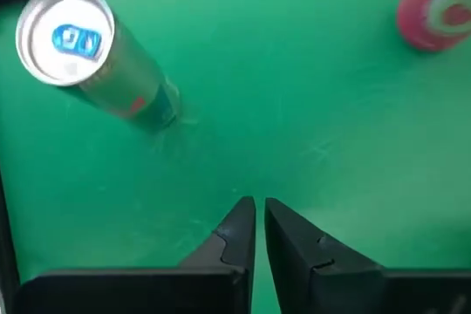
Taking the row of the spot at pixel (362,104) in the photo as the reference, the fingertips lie below it.
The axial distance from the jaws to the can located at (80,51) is 5.1 cm.
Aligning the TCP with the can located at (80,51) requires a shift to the left.
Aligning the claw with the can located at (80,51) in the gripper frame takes 8.5 cm left and 5.8 cm up.
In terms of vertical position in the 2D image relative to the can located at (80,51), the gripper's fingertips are further down.
